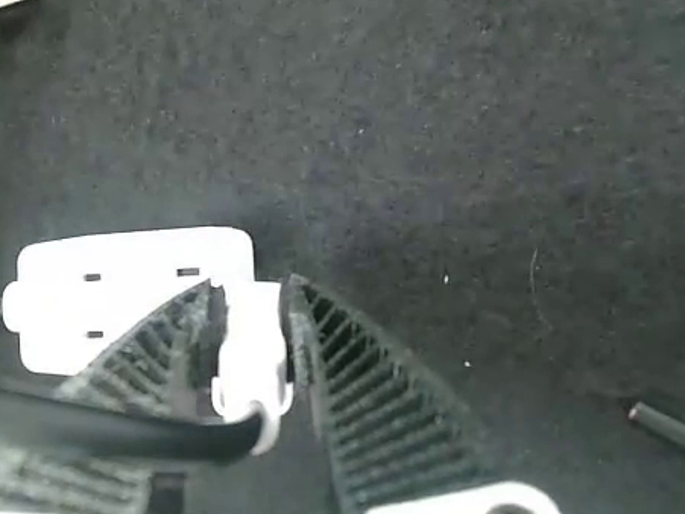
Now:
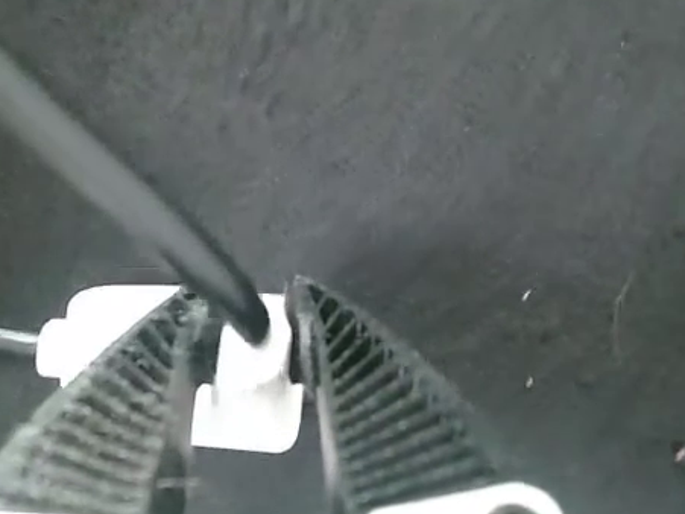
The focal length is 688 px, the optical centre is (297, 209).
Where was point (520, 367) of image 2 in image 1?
[455, 346]
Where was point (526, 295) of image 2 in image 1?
[446, 279]
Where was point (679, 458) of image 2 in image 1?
[632, 416]
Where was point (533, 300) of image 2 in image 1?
[453, 283]
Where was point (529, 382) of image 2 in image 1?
[467, 362]
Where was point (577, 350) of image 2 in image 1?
[507, 326]
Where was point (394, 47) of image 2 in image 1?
[278, 71]
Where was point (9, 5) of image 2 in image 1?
out of view
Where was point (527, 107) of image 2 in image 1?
[410, 104]
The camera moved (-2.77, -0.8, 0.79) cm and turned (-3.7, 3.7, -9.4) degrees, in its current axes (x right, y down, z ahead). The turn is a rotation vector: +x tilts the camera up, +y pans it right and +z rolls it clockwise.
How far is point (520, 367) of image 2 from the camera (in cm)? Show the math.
Same point in image 1: (455, 346)
Lens distortion: small
Without the rotation = (455, 346) rotated by (3.7, -3.7, 9.4) degrees = (387, 319)
Disparity in x = 387 - 520 = -133 px
Pixels from centre = 387 - 297 = 90 px
Depth = (focal length * move right - pixels from centre * move ahead) / disparity = (688 * (-2.77) - 90 * 0.79) / (-133) = (-1905.76 - 71.1) / (-133) = -1976.86 / (-133) = 14.9 cm
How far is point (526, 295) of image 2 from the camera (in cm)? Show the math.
Same point in image 1: (446, 279)
Lens distortion: small
Without the rotation = (446, 279) rotated by (3.7, -3.7, 9.4) degrees = (390, 253)
Disparity in x = 390 - 526 = -136 px
Pixels from centre = 390 - 297 = 93 px
Depth = (focal length * move right - pixels from centre * move ahead) / disparity = (688 * (-2.77) - 93 * 0.79) / (-136) = (-1905.76 - 73.47) / (-136) = -1979.23 / (-136) = 14.6 cm
